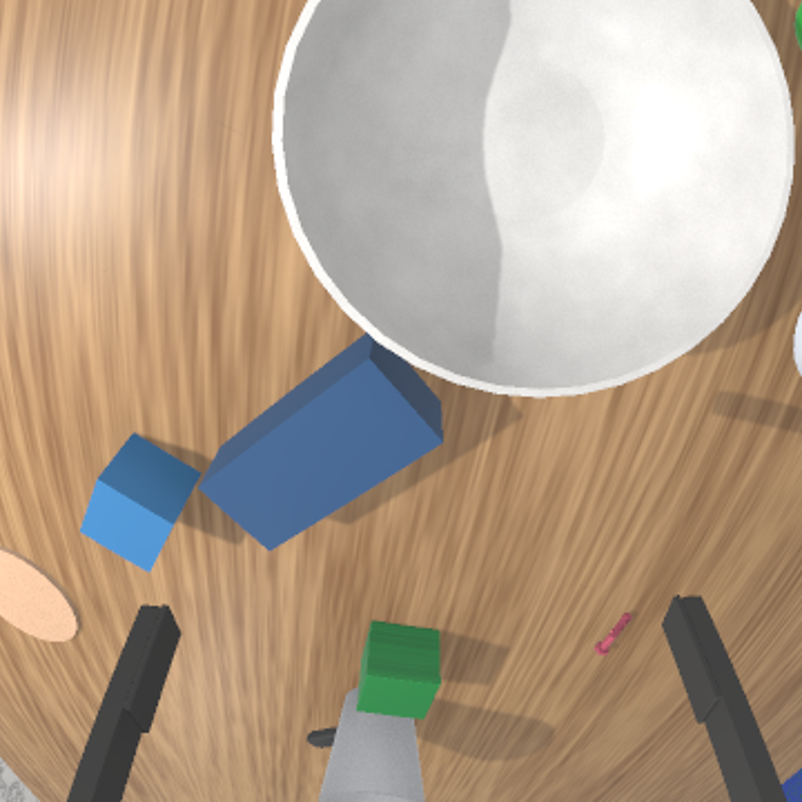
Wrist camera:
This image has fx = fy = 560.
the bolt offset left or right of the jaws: Right by 12 cm.
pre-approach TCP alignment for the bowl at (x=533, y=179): Right by 5 cm, then up by 6 cm.
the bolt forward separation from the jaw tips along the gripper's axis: 14 cm.
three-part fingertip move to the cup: Left by 3 cm, then down by 25 cm, then forward by 8 cm.
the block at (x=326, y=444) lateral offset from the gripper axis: Left by 4 cm.
